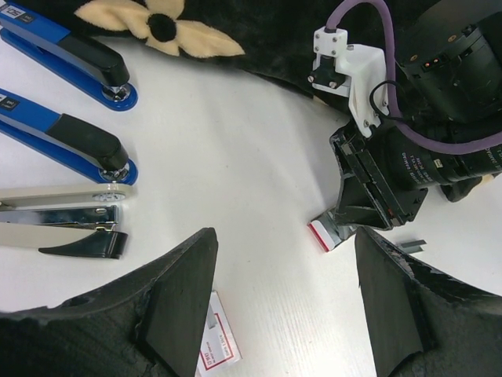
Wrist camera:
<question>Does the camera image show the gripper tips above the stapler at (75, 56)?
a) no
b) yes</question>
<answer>a) no</answer>
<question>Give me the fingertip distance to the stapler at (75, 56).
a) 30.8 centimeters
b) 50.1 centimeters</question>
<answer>a) 30.8 centimeters</answer>
